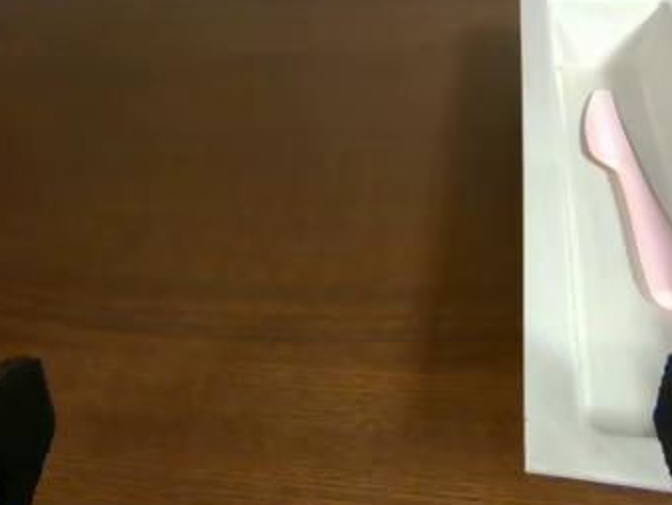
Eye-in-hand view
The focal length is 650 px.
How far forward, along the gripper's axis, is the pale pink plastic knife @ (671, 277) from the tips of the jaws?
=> 173 millimetres
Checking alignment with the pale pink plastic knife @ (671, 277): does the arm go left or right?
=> right
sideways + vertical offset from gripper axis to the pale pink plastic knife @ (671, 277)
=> 144 millimetres to the right, then 107 millimetres down
